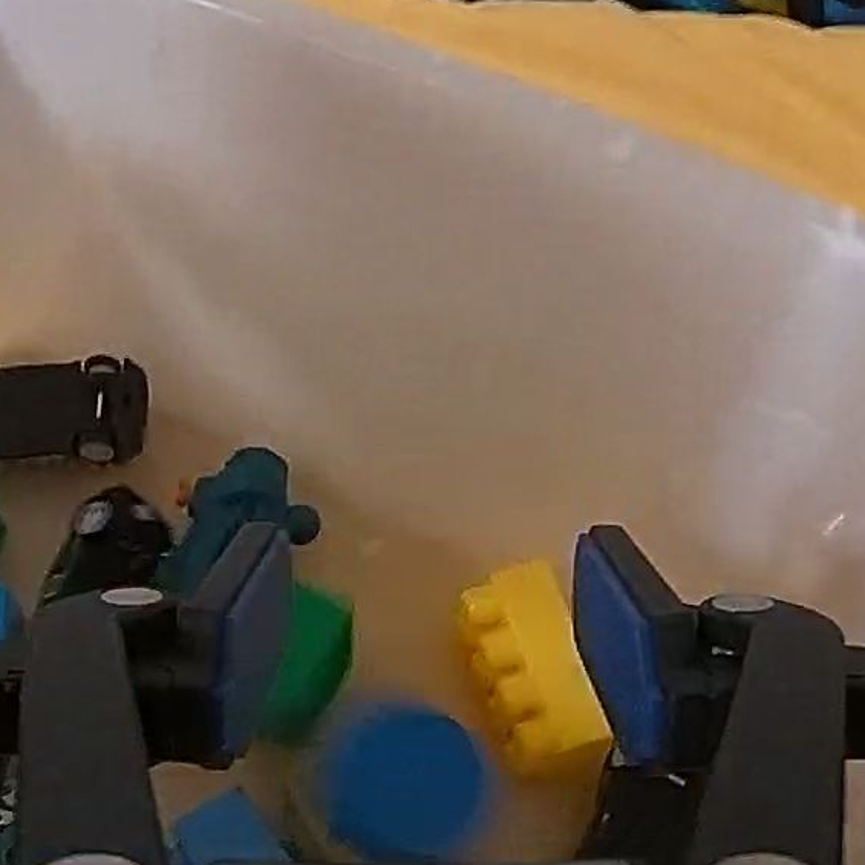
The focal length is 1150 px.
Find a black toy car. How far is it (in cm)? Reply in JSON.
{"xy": [52, 406], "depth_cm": 27.8}
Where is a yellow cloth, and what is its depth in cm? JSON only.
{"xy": [833, 115], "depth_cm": 34.8}
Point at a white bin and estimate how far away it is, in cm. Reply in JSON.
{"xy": [481, 238], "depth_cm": 22.2}
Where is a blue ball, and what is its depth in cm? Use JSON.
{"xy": [408, 781], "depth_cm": 23.0}
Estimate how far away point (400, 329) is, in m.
0.243
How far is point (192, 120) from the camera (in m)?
0.236
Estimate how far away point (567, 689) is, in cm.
23.5
